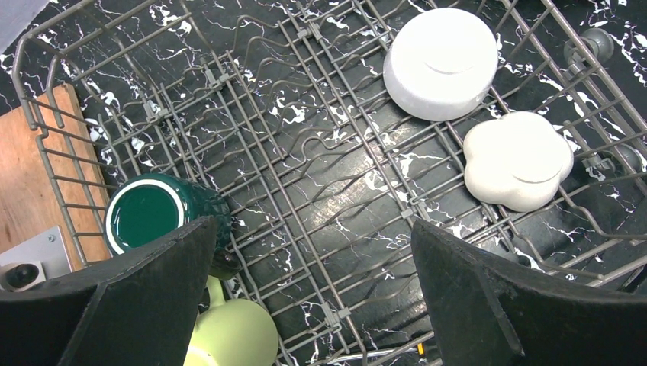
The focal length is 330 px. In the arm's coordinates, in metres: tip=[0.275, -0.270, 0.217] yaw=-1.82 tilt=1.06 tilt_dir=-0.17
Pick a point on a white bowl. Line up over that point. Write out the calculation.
White bowl: at (441, 61)
Where the gripper would land: (340, 237)
Gap right in the image ≈ 0.095 m
Gap up in the image ≈ 0.152 m
Image right, in the arm's axes = (cos(yaw), sin(yaw)) = (cos(-1.82), sin(-1.82)) = (-0.247, -0.969)
Image up, in the arm's axes = (-sin(yaw), cos(yaw)) = (0.969, -0.247)
Move = gap right · image right + gap up · image up = 0.095 · (-0.247, -0.969) + 0.152 · (0.969, -0.247) = (0.124, -0.130) m
Target = tip + move = (0.275, -0.270) + (0.124, -0.130) = (0.399, -0.400) m
Length of the move = √(0.124² + (-0.130)²) = 0.180 m
Lined up to begin with (within 0.02 m)? 0.180 ≥ 0.02, so no
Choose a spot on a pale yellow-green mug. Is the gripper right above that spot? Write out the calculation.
Pale yellow-green mug: at (234, 337)
Where the gripper would land: (340, 237)
Gap right in the image ≈ -0.084 m
Gap up in the image ≈ -0.083 m
Image right, in the arm's axes = (cos(yaw), sin(yaw)) = (cos(-1.82), sin(-1.82)) = (-0.247, -0.969)
Image up, in the arm's axes = (-sin(yaw), cos(yaw)) = (0.969, -0.247)
Move = gap right · image right + gap up · image up = -0.084 · (-0.247, -0.969) + (-0.083) · (0.969, -0.247) = (-0.060, 0.102) m
Target = tip + move = (0.275, -0.270) + (-0.060, 0.102) = (0.215, -0.168) m
Length of the move = √((-0.060)² + 0.102²) = 0.118 m
Lined up (within 0.02 m)? 0.118 ≥ 0.02, so no
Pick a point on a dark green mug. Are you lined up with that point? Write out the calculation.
Dark green mug: at (158, 201)
Where the gripper would land: (340, 237)
Gap right in the image ≈ -0.146 m
Gap up in the image ≈ 0.027 m
Image right, in the arm's axes = (cos(yaw), sin(yaw)) = (cos(-1.82), sin(-1.82)) = (-0.247, -0.969)
Image up, in the arm's axes = (-sin(yaw), cos(yaw)) = (0.969, -0.247)
Move = gap right · image right + gap up · image up = -0.146 · (-0.247, -0.969) + 0.027 · (0.969, -0.247) = (0.062, 0.135) m
Target = tip + move = (0.275, -0.270) + (0.062, 0.135) = (0.337, -0.135) m
Length of the move = √(0.062² + 0.135²) = 0.149 m
Lined up (within 0.02 m)? 0.149 ≥ 0.02, so no
